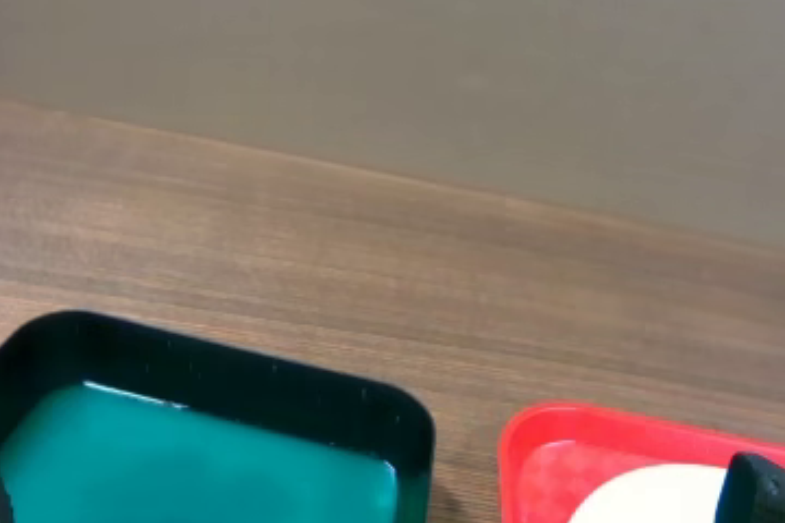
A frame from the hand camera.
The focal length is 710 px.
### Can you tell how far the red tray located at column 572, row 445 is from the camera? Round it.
14 inches from the camera.

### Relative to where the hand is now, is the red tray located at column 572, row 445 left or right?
I'd say right.

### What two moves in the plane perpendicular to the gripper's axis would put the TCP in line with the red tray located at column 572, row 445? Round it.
It's 4 inches right and 7 inches down in the gripper's frame.

